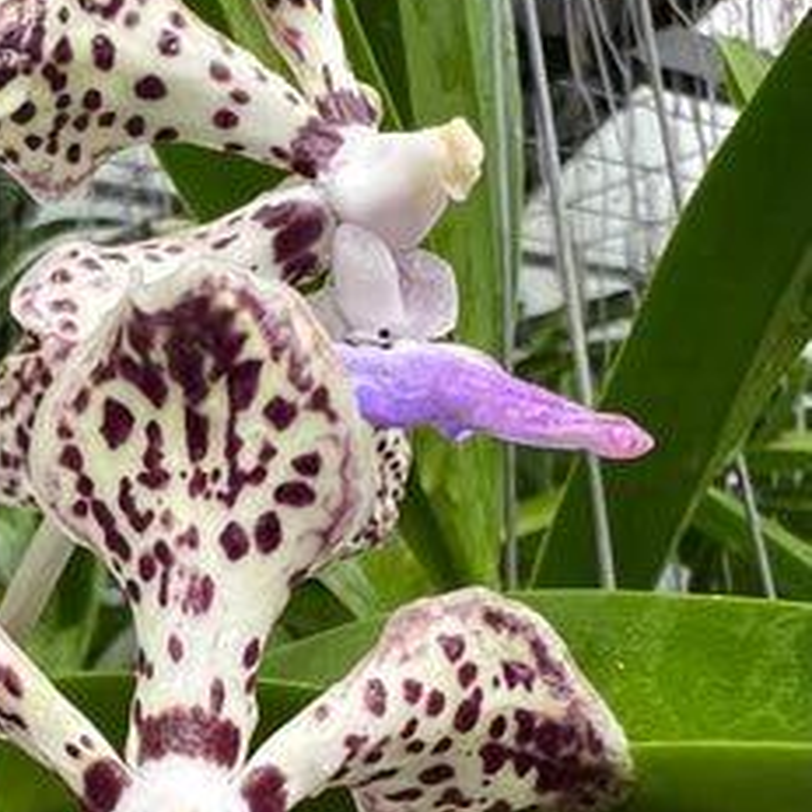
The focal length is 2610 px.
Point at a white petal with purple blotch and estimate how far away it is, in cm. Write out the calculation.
Pixel: (204, 484)
Endpoints: (194, 754), (211, 260)
Span in pixels = sqrt((211 - 194)^2 + (754 - 260)^2) = 494 px
Actual span ≈ 2.7 cm
Depth = focal length * actual span / span in pixels = 2610 * 2.7 / 494 = 14.3 cm
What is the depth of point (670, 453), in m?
0.176
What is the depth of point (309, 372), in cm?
14.1
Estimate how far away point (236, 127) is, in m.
0.163
